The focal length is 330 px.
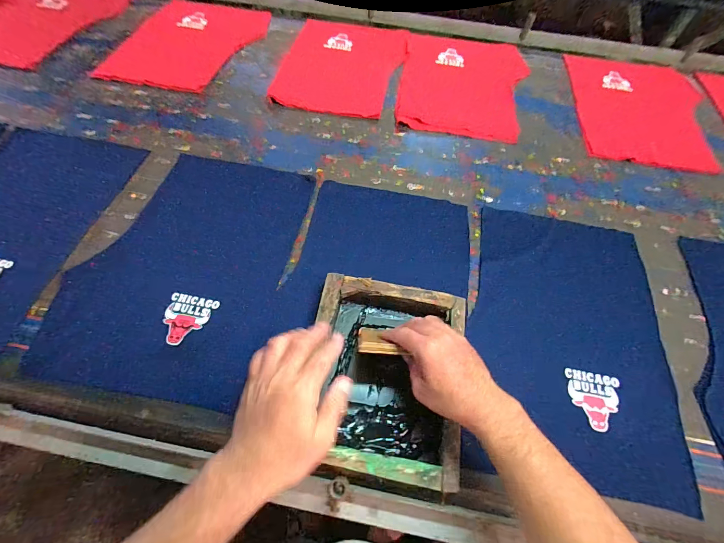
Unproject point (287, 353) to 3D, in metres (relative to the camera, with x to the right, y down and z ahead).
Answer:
(-0.081, 0.089, 0.360)

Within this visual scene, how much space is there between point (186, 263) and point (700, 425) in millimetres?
869

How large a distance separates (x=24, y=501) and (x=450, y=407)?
0.977 meters

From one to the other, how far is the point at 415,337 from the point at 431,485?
0.190 metres

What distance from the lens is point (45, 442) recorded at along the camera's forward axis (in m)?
0.469

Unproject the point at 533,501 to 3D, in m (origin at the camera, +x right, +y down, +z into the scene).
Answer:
(0.168, 0.224, 0.326)

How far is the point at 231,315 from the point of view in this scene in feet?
1.844

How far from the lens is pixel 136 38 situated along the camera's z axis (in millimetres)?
947

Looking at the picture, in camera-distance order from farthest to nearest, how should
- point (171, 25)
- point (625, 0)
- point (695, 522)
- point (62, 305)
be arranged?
point (625, 0), point (171, 25), point (62, 305), point (695, 522)

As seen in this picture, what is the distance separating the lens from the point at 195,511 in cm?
27.9

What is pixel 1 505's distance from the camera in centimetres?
70.7

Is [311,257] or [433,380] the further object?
[311,257]

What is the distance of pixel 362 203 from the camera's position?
69.9 cm

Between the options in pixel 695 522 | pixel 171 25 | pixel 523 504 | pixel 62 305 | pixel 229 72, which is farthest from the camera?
pixel 171 25

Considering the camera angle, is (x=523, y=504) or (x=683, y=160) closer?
(x=523, y=504)

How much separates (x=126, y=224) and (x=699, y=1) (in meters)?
2.075

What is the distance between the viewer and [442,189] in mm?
720

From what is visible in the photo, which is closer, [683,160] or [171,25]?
[683,160]

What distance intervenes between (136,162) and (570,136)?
3.315 ft

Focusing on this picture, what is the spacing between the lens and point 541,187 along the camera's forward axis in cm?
73.3

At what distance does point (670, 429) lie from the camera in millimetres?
499

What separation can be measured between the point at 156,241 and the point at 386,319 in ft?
1.460

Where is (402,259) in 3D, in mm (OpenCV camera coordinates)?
(80, -23, 648)
